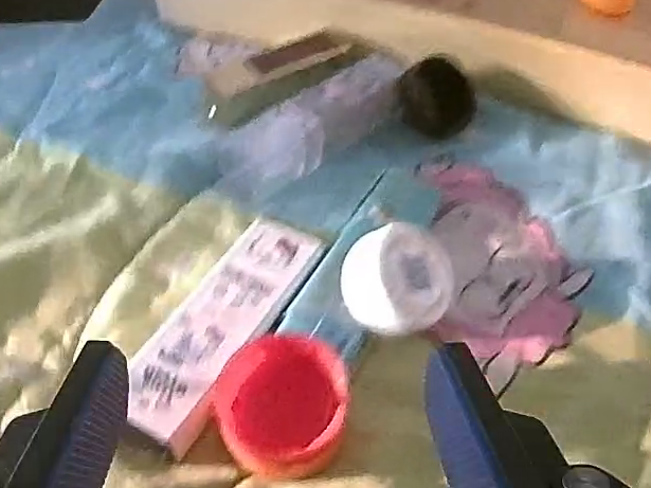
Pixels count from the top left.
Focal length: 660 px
If a robot misplaced the red cap located at (284, 394) onto the black lid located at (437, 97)'s location, which direction in the image fixes it, right or left? Format: JSON -> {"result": "left"}
Packing a shelf left to right in the order shown in the photo, does the black lid go in after or before the red cap located at (284, 394)? Format: JSON -> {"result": "after"}
Would the black lid need a longer hook than the red cap located at (284, 394) to pull it in to the camera? Format: JSON -> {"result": "yes"}
Suppose the black lid and the red cap located at (284, 394) were aligned directly in front of the lens, one behind the other. Which would hide the other, the black lid or the red cap located at (284, 394)? Format: JSON -> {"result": "the red cap"}
